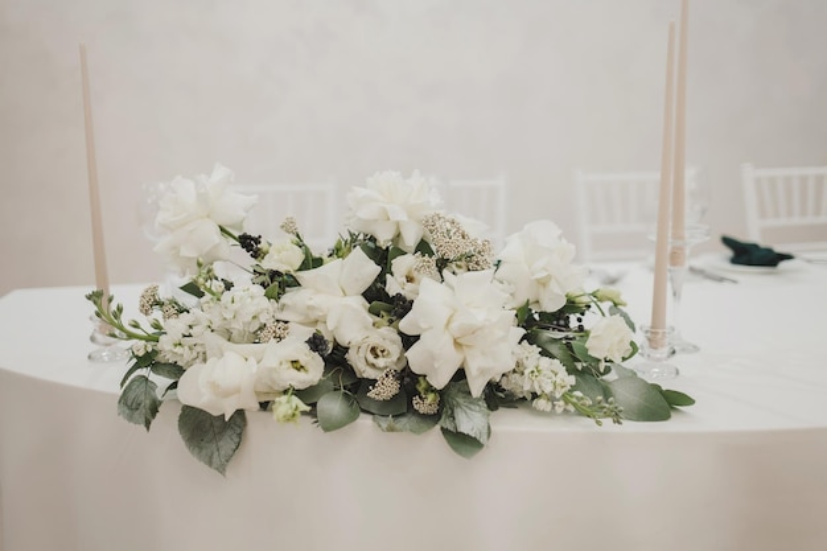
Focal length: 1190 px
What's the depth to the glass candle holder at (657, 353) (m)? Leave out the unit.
1.256
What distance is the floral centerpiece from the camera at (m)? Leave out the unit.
1.125
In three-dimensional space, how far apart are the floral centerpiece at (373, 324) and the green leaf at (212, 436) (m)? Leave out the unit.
0.186
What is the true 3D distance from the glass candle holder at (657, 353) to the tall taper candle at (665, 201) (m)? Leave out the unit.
0.168
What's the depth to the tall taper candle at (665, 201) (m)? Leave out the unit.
1.193
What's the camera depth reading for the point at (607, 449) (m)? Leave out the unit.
1.112
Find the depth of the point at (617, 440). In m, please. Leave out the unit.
1.110
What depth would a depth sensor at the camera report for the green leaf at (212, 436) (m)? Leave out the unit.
1.130
